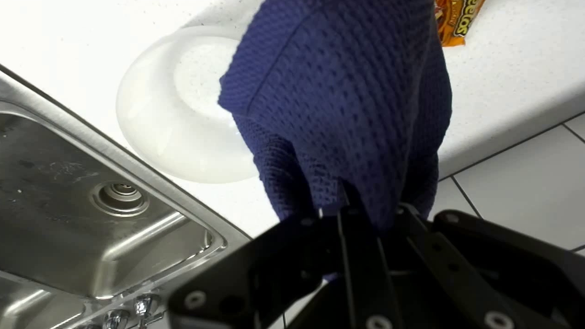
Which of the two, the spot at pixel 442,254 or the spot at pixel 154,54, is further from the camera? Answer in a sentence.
Given the spot at pixel 442,254 and the spot at pixel 154,54, the farther one from the lens is the spot at pixel 154,54.

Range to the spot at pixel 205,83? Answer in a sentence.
The camera is separated from the spot at pixel 205,83 by 0.419 m.

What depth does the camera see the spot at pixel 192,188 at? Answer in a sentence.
The image puts the spot at pixel 192,188 at a depth of 0.558 m.

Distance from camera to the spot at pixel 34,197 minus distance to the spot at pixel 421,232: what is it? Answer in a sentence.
The front-to-back separation from the spot at pixel 421,232 back to the spot at pixel 34,197 is 0.427 m.

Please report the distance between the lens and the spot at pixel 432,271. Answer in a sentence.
From where the picture was taken, the spot at pixel 432,271 is about 0.089 m away.

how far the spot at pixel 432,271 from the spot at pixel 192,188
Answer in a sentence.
The vector from the spot at pixel 432,271 to the spot at pixel 192,188 has a length of 0.511 m.

